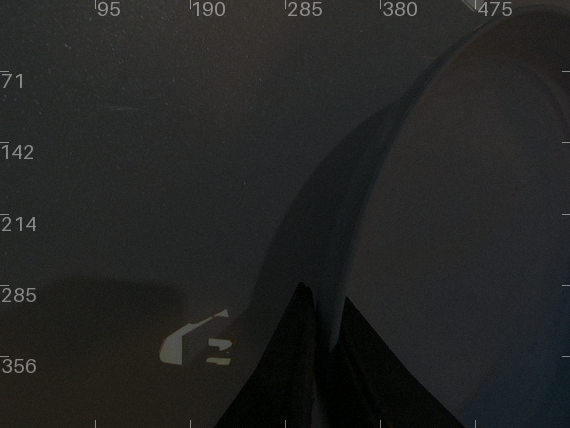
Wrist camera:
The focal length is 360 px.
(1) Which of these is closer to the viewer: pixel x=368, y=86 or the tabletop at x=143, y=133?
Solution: tabletop at x=143, y=133
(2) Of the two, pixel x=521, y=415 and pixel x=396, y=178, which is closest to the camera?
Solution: pixel x=396, y=178
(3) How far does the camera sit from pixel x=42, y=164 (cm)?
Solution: 9.0
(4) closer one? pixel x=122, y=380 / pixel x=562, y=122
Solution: pixel x=122, y=380
